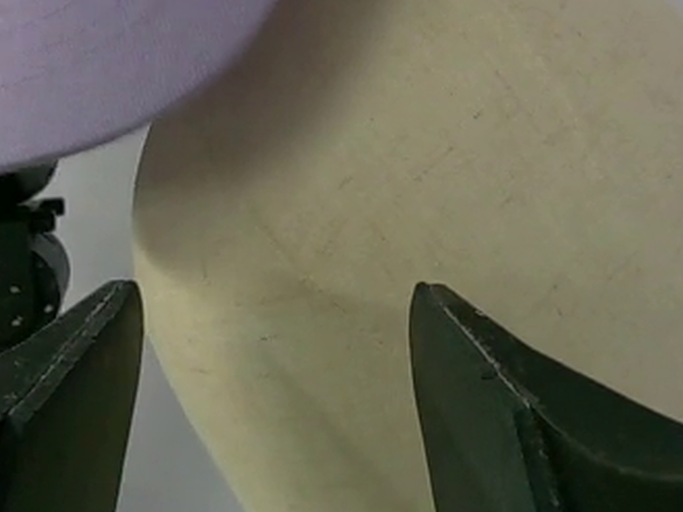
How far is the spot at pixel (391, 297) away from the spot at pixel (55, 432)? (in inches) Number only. 3.8
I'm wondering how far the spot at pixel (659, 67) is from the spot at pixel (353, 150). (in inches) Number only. 3.0
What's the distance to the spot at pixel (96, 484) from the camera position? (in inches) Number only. 4.7
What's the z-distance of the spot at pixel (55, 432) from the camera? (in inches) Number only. 3.8
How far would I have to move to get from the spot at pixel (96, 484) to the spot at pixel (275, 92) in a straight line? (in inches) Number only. 3.9
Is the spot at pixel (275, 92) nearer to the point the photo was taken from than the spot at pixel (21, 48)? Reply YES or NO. NO
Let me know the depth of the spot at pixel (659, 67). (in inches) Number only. 7.6
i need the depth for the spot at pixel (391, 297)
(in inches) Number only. 7.2
